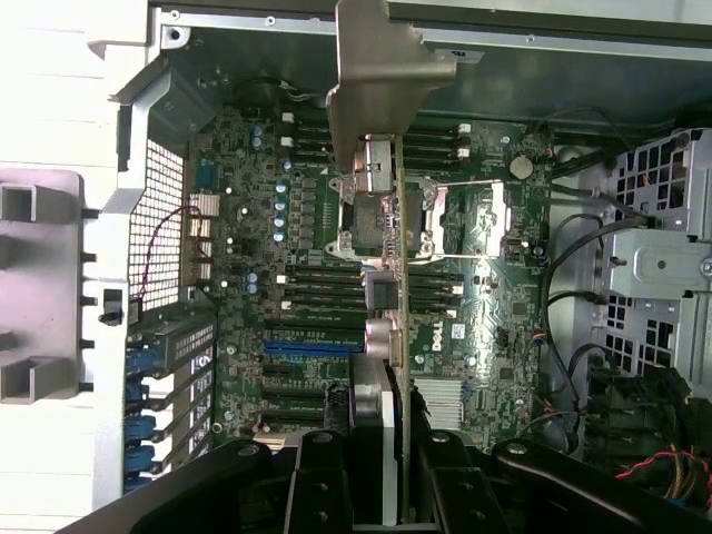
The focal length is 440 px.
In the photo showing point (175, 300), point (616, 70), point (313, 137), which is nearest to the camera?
point (616, 70)

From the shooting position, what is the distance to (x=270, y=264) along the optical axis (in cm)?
37.8

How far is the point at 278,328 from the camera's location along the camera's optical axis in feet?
1.241

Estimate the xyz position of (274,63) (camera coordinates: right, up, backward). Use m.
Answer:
(-0.053, 0.135, -0.283)

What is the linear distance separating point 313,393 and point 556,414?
0.697ft

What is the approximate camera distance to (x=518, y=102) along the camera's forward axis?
1.101 feet

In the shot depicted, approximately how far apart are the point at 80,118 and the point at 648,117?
0.487 m

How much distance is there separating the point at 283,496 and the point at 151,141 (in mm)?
249

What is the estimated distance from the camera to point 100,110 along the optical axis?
1.283 feet

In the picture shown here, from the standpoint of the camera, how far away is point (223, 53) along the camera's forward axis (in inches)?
10.55

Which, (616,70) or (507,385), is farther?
(507,385)

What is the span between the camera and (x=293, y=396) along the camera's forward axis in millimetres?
382

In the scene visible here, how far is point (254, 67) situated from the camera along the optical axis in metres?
0.290

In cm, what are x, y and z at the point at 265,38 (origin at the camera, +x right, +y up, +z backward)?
(-4.9, 12.9, -24.0)

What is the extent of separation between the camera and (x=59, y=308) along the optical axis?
0.392 meters

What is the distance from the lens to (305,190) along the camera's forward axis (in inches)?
14.80

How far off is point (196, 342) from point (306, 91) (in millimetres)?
212

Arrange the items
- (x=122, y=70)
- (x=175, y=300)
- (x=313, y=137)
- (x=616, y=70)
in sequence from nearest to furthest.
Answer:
(x=122, y=70)
(x=616, y=70)
(x=175, y=300)
(x=313, y=137)

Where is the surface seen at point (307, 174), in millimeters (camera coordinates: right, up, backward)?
(-41, 84, -376)

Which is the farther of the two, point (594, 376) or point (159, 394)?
point (594, 376)

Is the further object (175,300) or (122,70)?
(175,300)

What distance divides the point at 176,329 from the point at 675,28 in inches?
13.77

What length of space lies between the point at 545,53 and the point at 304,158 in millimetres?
201
